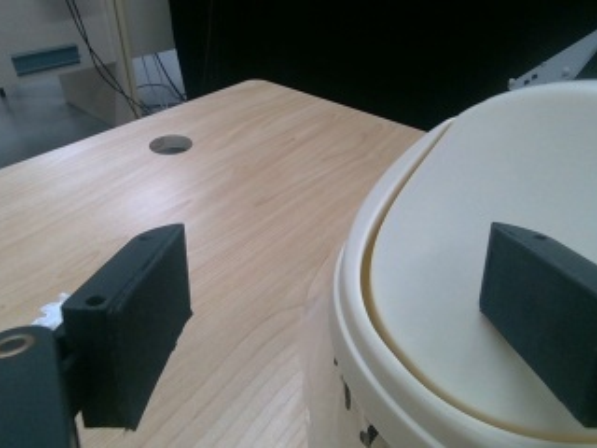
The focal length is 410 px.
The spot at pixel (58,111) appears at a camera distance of 1.879m.
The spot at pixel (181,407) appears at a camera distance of 0.232m.
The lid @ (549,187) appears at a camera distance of 0.128m.
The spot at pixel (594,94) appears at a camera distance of 0.130m.
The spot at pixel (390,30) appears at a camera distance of 1.017m.
